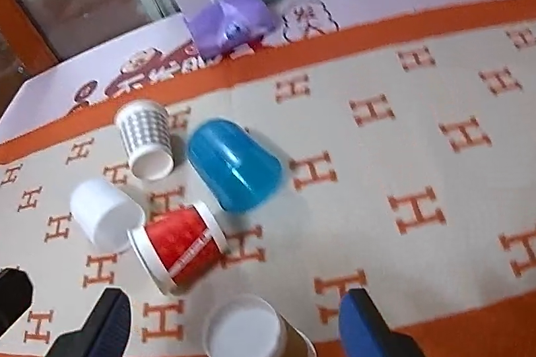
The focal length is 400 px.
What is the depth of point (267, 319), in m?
0.252
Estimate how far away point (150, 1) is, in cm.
86.3
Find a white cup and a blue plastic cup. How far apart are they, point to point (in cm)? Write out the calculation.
White cup: at (102, 209), depth ≈ 41.6 cm
Blue plastic cup: at (238, 171), depth ≈ 38.7 cm
Offset in the image plane ≈ 15.0 cm
Depth offset = 41.6 - 38.7 = 2.9 cm
Distance = √(offset in the image plane² + depth offset²) = √(15.0² + 2.9²) = 15.3 cm
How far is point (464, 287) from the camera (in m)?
0.288
